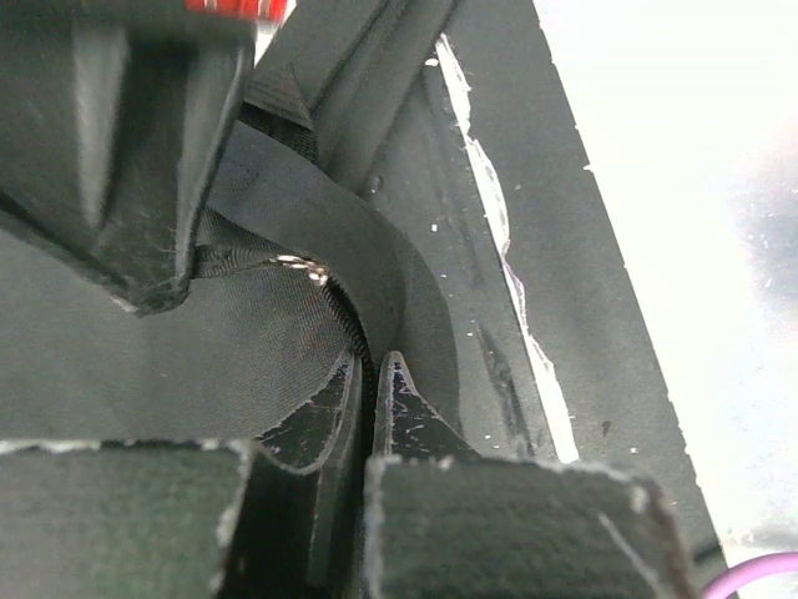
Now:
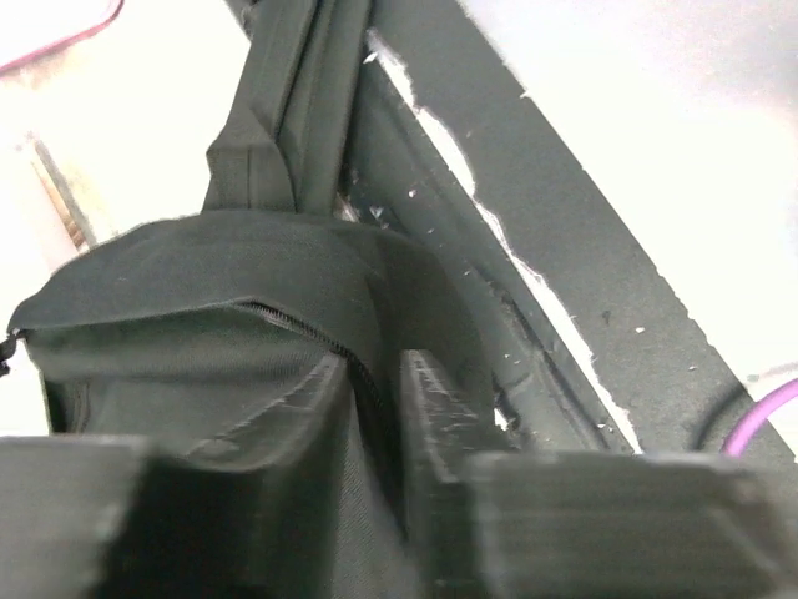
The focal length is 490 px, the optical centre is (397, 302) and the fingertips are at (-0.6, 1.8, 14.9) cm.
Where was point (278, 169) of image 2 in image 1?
[304, 148]
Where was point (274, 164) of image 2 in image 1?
[301, 142]
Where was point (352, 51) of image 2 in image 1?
[417, 51]
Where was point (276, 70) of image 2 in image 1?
[329, 36]
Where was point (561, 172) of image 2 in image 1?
[601, 262]
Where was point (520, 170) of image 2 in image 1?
[560, 244]
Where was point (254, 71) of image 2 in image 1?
[304, 25]
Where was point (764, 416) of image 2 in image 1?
[735, 588]
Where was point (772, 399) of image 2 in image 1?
[746, 571]
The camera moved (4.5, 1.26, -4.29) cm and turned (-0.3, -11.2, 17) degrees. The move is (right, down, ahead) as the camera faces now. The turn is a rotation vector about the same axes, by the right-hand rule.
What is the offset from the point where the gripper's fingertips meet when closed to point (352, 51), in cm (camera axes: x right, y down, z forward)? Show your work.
Same point in image 1: (417, 51)
Lens distortion: small
With the camera's turn undone = (417, 51) rotated by (0.3, 11.2, -17) degrees = (437, 36)
Disparity in x = 437 - 352 = 85 px
Pixels from centre = 437 - 397 = 40 px
Depth = (focal length × move right - pixels from centre × move ahead) / disparity = (490 × 4.5 - 40 × (-4.29)) / 85 = (2205 - (-171.6)) / 85 = 2376.6 / 85 = 28.0 cm
Right of the camera = (x - centre x) × depth / focal length = (352 - 397) × 28.0 / 490 = -2.6 cm
Down from the camera = (y - centre y) × depth / focal length = (51 - 302) × 28.0 / 490 = -14.3 cm
From the fingertips = (right, down, depth) - fingertips = (-2.6, -14.3, 28.0) - (-0.6, 1.8, 14.9) = (-2.0, -16.1, 13.1) cm
Between the fingers? no
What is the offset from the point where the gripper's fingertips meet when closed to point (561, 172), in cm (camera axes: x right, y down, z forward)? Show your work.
Same point in image 1: (601, 262)
Lens distortion: small
With the camera's turn undone = (601, 262) rotated by (0.3, 11.2, -17) degrees = (699, 176)
Disparity in x = 699 - 561 = 138 px
Pixels from centre = 699 - 397 = 302 px
Depth = (focal length × move right - pixels from centre × move ahead) / disparity = (490 × 4.5 - 302 × (-4.29)) / 138 = (2205 - (-1295.58)) / 138 = 3500.58 / 138 = 25.4 cm
Right of the camera = (x - centre x) × depth / focal length = (561 - 397) × 25.4 / 490 = 8.5 cm
Down from the camera = (y - centre y) × depth / focal length = (172 - 302) × 25.4 / 490 = -6.7 cm
From the fingertips = (right, down, depth) - fingertips = (8.5, -6.7, 25.4) - (-0.6, 1.8, 14.9) = (9.1, -8.5, 10.5) cm
Between the fingers? no
